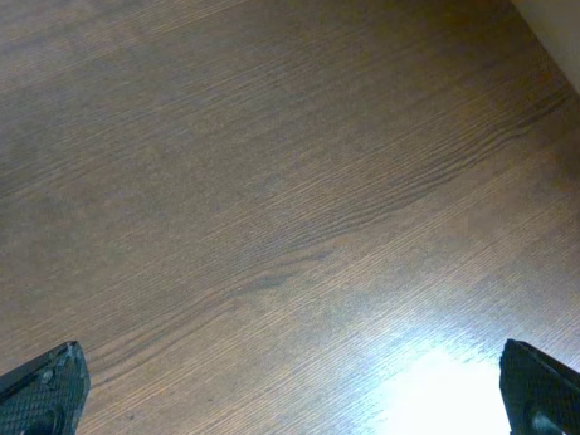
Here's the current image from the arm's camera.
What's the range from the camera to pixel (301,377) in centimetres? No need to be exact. Around 35 cm.
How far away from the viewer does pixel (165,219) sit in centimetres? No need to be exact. The camera is 37 cm from pixel (165,219).
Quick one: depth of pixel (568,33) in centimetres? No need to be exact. Approximately 48 cm.
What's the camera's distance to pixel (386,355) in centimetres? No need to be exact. About 37 cm.
